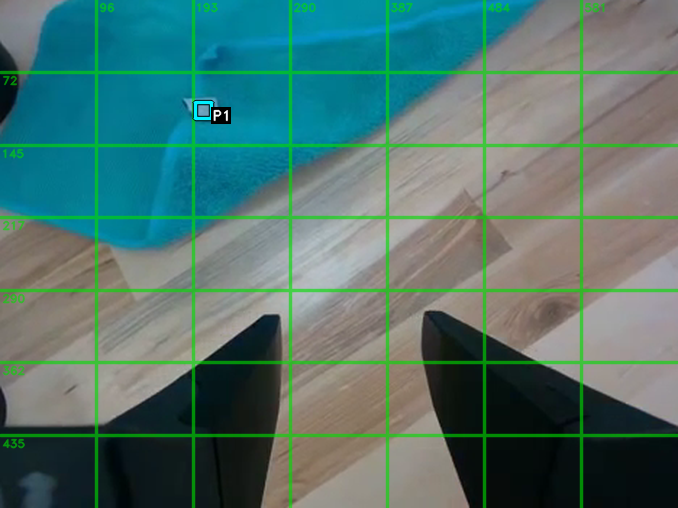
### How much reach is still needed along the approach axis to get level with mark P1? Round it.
18 centimetres

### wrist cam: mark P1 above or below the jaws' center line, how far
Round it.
4 centimetres up

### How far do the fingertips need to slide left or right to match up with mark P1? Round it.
7 centimetres left

